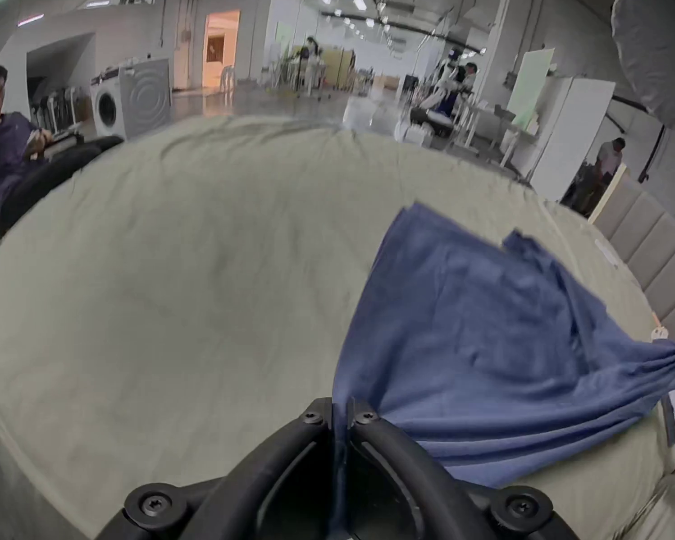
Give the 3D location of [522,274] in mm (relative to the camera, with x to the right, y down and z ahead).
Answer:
(300, 2, 348)

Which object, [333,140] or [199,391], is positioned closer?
[199,391]

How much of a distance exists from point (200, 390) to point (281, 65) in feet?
21.953

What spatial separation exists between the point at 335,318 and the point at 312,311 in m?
0.024

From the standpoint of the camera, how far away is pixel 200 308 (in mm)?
233

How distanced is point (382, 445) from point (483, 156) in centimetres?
436.7

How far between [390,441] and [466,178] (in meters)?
0.820

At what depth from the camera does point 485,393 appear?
19.6 cm

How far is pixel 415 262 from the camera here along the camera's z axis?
32.5cm

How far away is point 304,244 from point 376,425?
0.894 ft

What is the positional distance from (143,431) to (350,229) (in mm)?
346

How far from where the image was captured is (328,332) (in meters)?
0.245

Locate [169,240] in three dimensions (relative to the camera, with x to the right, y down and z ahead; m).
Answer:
(-0.217, -0.041, 0.287)

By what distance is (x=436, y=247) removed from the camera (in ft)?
1.160

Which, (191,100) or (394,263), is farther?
(191,100)

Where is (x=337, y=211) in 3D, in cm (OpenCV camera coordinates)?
(0.0, -9.2, 39.9)

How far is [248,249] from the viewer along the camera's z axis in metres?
0.303

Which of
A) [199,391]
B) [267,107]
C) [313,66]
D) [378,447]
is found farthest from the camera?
[313,66]

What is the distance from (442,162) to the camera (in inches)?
29.98

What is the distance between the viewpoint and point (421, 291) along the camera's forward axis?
0.289m

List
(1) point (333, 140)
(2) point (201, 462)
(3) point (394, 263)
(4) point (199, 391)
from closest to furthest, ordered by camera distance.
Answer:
(2) point (201, 462)
(4) point (199, 391)
(3) point (394, 263)
(1) point (333, 140)

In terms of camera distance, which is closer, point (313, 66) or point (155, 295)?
point (155, 295)

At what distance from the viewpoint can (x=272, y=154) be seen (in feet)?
1.705
